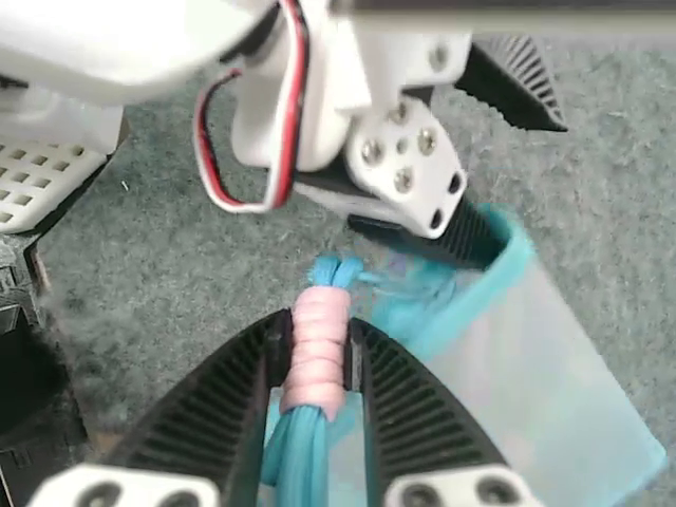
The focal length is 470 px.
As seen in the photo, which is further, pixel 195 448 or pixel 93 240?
pixel 93 240

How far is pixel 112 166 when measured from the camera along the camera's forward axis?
22.9cm

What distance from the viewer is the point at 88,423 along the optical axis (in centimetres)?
22.8

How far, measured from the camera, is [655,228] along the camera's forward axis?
0.29 m

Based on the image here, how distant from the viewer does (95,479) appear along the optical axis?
0.07 meters

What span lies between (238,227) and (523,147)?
16.7 cm

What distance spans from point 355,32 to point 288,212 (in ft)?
0.54

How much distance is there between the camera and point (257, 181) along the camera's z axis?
24.4cm

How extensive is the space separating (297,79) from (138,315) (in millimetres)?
183

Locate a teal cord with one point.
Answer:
(301, 444)

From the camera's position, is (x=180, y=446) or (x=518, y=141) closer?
(x=180, y=446)

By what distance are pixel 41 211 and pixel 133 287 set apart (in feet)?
0.17

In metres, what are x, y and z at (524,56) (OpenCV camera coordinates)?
(0.053, -0.059, 0.143)

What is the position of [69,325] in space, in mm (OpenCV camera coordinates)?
(-132, 34, 227)

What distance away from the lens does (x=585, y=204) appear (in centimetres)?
28.4

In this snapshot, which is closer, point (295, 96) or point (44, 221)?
point (295, 96)

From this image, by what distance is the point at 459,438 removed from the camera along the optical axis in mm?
87

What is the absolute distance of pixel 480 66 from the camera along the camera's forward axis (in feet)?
0.45
